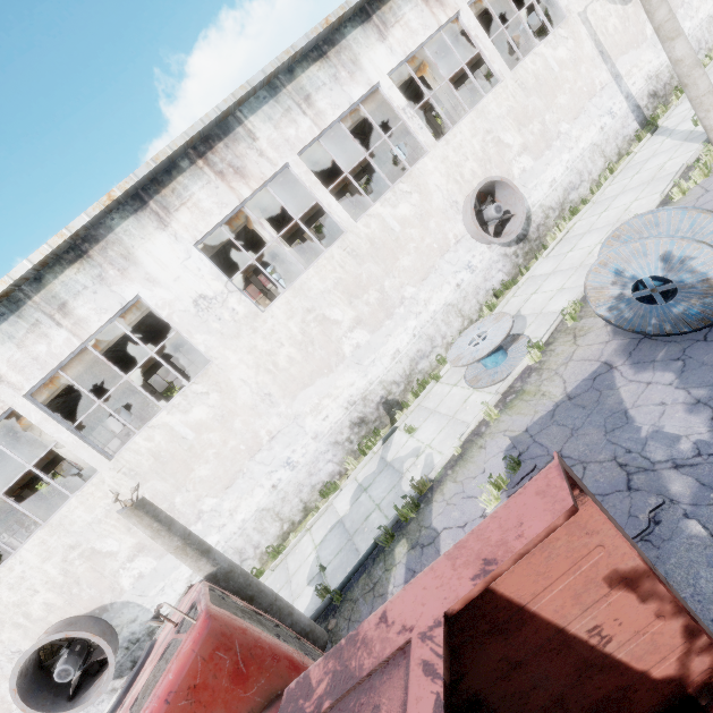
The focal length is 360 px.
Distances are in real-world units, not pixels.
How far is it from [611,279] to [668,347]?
157 cm

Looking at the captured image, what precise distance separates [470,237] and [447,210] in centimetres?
127

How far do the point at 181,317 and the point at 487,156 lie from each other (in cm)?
1152

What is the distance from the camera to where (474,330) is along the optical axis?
10527 mm

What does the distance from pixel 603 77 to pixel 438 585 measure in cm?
1933

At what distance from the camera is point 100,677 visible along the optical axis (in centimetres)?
986

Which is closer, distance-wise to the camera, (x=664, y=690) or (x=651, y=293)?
(x=664, y=690)

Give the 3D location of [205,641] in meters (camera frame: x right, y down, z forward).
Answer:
(-1.70, 3.21, 4.08)

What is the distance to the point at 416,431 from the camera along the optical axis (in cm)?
1050

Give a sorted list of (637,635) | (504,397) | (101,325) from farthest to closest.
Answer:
(101,325) → (504,397) → (637,635)

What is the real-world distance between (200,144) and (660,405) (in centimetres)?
1214

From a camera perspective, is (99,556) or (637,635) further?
(99,556)

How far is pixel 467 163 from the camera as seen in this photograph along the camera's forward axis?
12571 millimetres

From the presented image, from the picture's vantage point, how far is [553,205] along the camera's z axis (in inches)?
540

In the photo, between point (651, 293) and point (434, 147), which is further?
point (434, 147)

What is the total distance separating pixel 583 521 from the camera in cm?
261

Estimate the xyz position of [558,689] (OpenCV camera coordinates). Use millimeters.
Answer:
(1673, 2765, 2986)

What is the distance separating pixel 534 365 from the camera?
880 centimetres

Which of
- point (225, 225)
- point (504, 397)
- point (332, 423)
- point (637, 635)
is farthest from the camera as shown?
point (225, 225)

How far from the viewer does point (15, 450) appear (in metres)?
21.3

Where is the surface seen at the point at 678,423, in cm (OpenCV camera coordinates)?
(476, 99, 534)

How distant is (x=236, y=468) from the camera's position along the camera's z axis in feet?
35.2

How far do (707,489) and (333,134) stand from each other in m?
15.0
